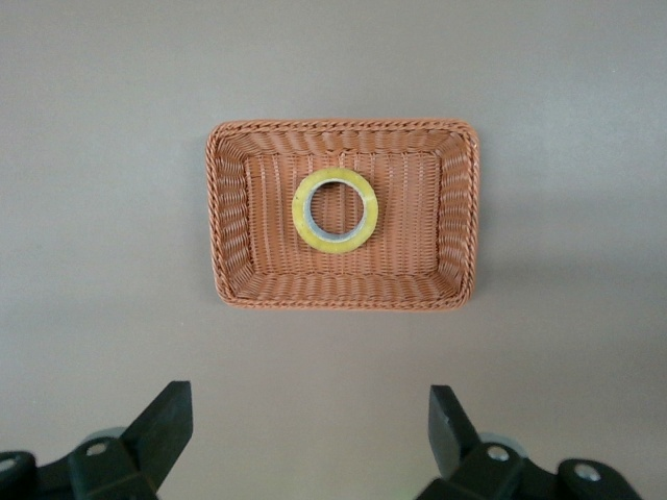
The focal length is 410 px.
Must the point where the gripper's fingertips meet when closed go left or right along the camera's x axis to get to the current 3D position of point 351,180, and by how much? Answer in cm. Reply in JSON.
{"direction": "right", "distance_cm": 2.9}

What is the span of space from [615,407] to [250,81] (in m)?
0.725

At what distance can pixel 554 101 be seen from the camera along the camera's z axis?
54.2 cm

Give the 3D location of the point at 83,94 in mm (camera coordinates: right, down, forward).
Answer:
(-360, -229, 570)

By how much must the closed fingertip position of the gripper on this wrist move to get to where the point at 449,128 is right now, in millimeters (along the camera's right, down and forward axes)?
(149, -217, 329)

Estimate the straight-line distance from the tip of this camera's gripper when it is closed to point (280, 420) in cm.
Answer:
52.6

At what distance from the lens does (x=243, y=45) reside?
54.9 centimetres

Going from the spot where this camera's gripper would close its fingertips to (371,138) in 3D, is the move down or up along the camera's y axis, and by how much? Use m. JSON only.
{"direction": "up", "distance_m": 0.214}

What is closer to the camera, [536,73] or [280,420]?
[536,73]

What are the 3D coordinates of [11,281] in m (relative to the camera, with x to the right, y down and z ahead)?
(-0.507, 0.043, 0.624)

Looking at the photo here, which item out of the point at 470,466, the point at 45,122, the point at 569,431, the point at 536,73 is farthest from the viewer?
the point at 569,431

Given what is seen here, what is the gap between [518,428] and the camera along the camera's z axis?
0.625 meters

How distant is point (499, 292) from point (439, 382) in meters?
0.166

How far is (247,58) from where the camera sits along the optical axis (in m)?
0.552

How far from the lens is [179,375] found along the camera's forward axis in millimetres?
639

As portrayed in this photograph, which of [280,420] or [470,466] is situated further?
[280,420]

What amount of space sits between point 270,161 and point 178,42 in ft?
0.672

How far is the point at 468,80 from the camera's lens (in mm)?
543

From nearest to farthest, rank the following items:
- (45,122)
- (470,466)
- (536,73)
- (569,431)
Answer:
(470,466) < (536,73) < (45,122) < (569,431)

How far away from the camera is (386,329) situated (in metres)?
0.610

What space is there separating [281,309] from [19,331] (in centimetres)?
42.6

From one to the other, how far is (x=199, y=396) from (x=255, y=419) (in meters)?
0.097

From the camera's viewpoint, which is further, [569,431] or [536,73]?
[569,431]

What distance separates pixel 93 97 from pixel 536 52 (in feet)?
2.018

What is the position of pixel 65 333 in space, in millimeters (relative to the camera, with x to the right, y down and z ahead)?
(-432, 126, 636)

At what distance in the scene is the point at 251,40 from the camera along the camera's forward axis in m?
0.548

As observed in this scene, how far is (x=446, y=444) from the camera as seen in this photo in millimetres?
126
